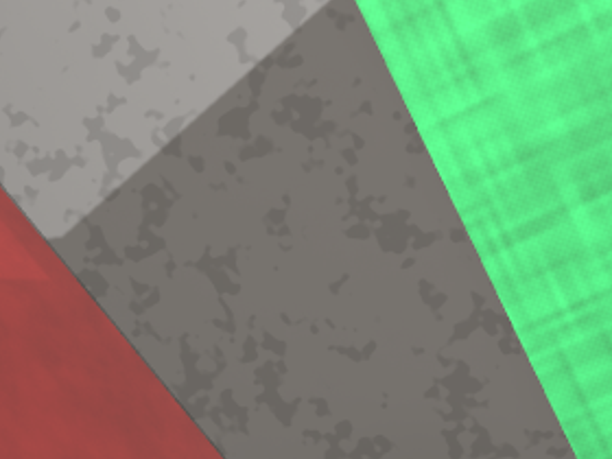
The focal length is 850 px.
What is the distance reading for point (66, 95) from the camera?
267mm

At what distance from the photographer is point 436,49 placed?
243 millimetres

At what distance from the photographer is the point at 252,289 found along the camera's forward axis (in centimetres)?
26.8

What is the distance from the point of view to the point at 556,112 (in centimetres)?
24.0
